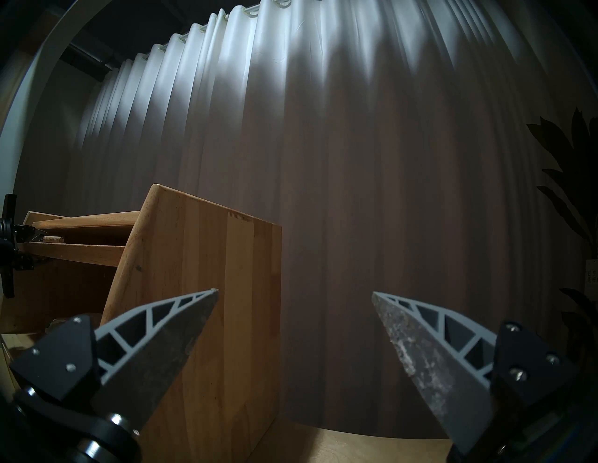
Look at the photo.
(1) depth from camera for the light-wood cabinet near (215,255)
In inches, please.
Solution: ~10.1 inches.
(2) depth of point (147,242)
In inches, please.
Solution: ~6.9 inches.
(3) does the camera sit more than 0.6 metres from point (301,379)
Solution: Yep.
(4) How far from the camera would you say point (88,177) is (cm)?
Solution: ~163.5 centimetres.
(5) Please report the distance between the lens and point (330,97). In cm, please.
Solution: ~103.4 centimetres.
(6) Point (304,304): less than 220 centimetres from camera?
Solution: Yep.
